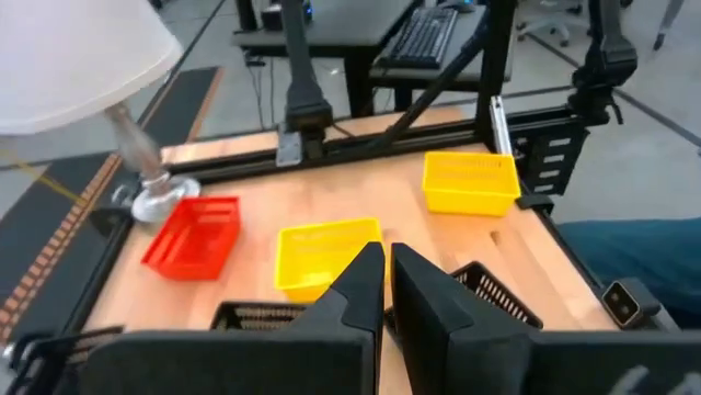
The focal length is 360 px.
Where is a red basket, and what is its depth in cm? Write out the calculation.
Pixel: (193, 243)
Edges: (173, 279), (221, 197)
Span in the image = sqrt((221 - 173)^2 + (279 - 197)^2) = 95 px
Actual span ≈ 15.5 cm
Depth = focal length * actual span / span in the image = 360 * 15.5 / 95 = 58.7 cm
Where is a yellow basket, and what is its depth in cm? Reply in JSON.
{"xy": [471, 179], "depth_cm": 67.0}
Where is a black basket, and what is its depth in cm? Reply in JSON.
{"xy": [254, 316], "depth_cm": 46.2}
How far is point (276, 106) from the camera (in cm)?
293.5
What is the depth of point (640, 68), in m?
2.990
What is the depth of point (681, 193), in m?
1.841
